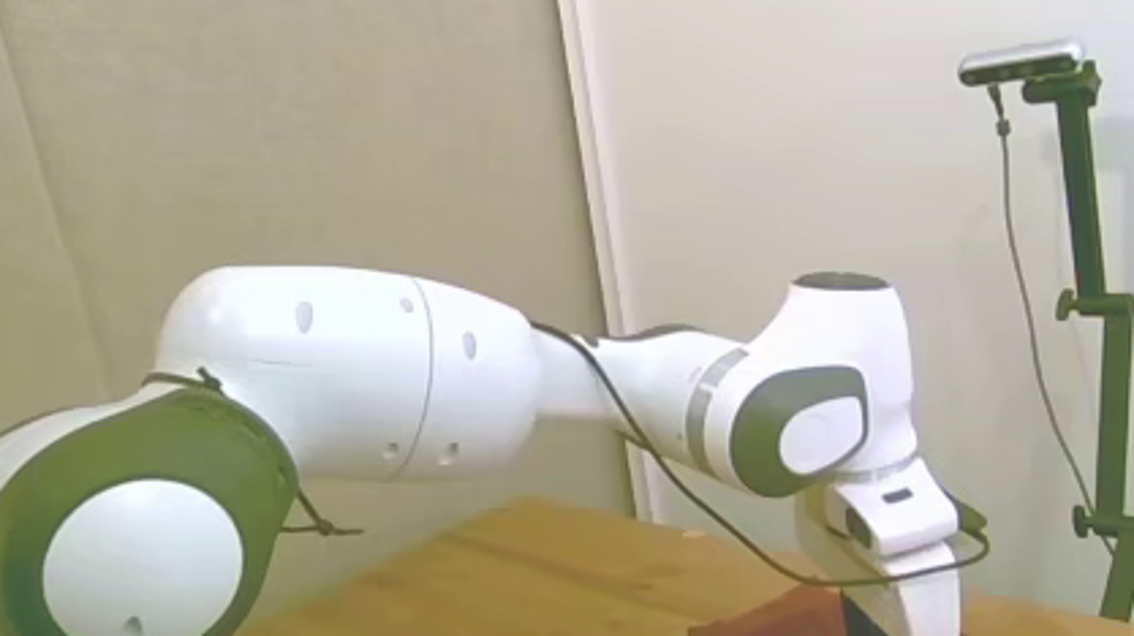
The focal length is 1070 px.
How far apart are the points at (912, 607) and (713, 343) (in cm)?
22.1
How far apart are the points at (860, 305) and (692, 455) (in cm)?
14.9
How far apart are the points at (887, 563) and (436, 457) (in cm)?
33.1
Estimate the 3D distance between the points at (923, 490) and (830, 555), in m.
0.130
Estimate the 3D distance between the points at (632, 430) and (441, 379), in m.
0.252
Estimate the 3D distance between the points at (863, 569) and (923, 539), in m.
0.082
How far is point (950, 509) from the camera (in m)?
0.722
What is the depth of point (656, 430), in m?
0.737
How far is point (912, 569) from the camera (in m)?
0.713
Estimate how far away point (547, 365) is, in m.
0.570
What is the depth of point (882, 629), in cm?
79.1
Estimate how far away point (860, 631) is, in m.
0.843
